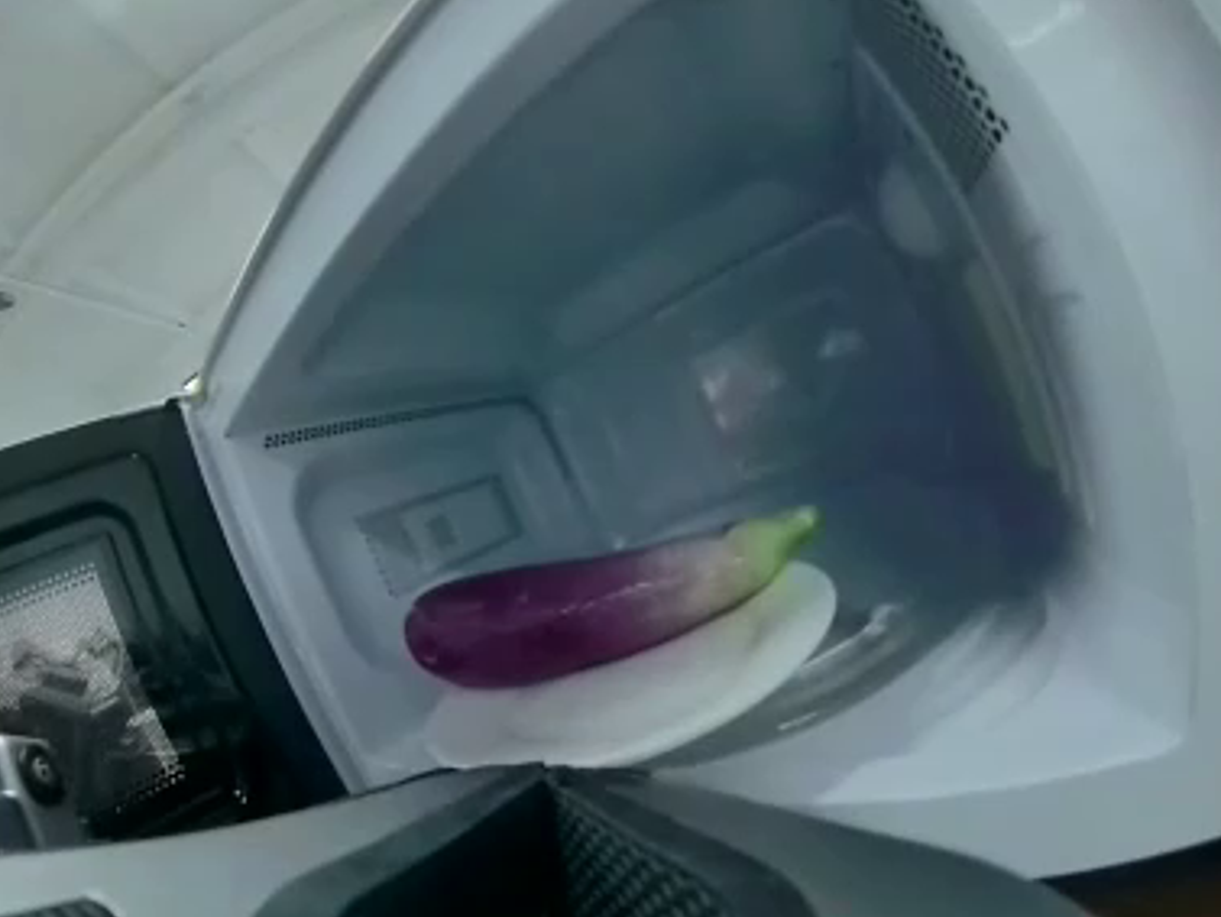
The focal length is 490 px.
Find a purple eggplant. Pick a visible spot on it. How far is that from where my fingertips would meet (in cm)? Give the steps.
Where the fingertips would meet: at (516, 752), depth ≈ 10.7 cm
Purple eggplant: at (523, 626), depth ≈ 16.4 cm
Forward = object depth − fingertip depth = 16.4 − 10.7 = 5.7 cm
Right of the fingertips ≈ -0.1 cm
Down from the fingertips ≈ -1.7 cm
Total distance = √(forward² + right² + down²) = √(5.7² + (-0.1)² + (-1.7)²) = 5.9 cm
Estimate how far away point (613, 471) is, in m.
0.393
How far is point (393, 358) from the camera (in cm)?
22.1
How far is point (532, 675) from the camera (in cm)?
16.6
